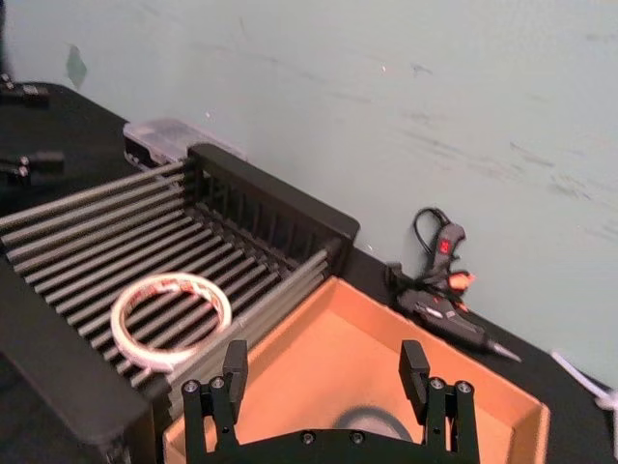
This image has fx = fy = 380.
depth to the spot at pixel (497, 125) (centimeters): 33.3
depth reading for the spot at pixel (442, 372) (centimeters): 33.1
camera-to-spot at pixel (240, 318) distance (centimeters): 25.2
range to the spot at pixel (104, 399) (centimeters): 18.3
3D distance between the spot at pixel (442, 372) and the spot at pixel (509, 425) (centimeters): 6.5
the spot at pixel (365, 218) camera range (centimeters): 45.4
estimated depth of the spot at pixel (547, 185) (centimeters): 32.8
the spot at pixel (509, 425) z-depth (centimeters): 31.2
